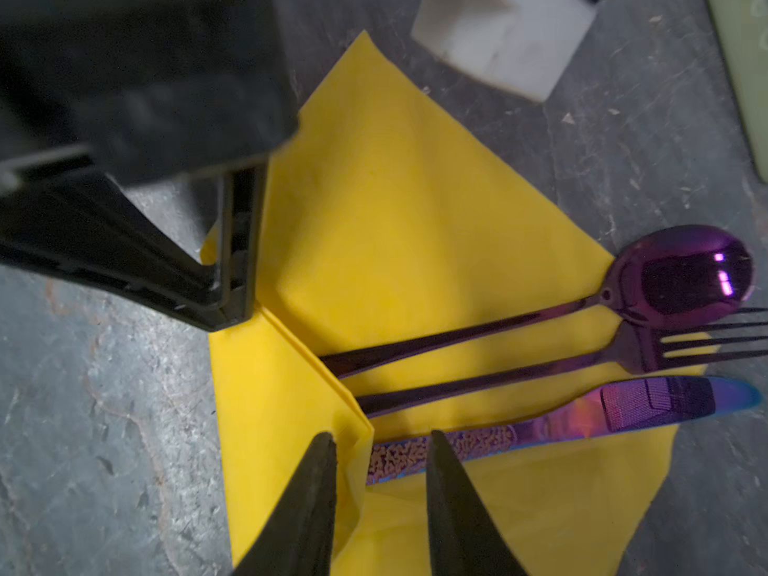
[request] Suppose the robot wants the fork located at <639, 350> to leave its view as fast as possible. Should it rotate the camera left or right?
[reply] left
[request] If the robot turned its wrist camera as little as possible so that the fork located at <639, 350> ended up dead centre, would it turn left or right?
[reply] right
[request] Does moving the purple spoon located at <677, 282> to the image centre require decreasing its x-coordinate?
[reply] yes
[request] Scanning the gripper right-to-left across the camera view, does it line up with the purple spoon located at <677, 282> before or after crossing where it is now?
[reply] before
